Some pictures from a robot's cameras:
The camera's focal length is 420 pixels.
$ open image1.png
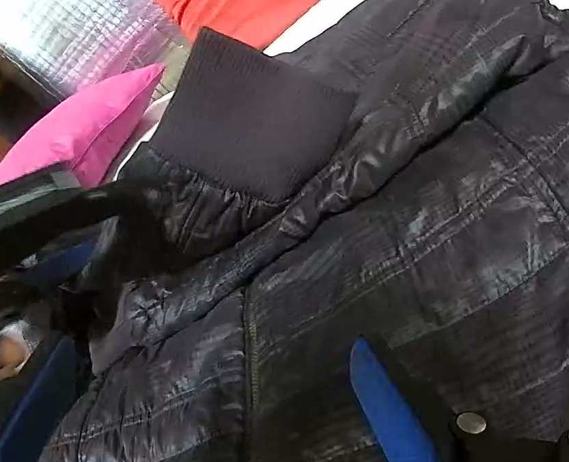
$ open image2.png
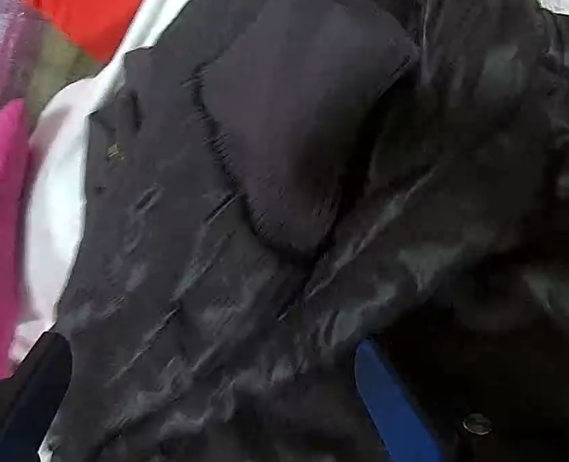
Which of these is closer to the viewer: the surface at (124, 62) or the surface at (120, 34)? The surface at (124, 62).
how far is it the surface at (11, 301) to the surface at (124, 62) 0.346 meters.
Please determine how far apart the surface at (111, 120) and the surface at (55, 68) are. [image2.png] 0.524 meters.
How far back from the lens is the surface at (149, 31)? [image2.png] 0.376 meters.
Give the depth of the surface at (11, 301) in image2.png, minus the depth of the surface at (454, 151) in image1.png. 0.253 meters.
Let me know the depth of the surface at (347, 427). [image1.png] 0.160 meters.
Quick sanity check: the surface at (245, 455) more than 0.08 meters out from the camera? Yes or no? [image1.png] Yes.
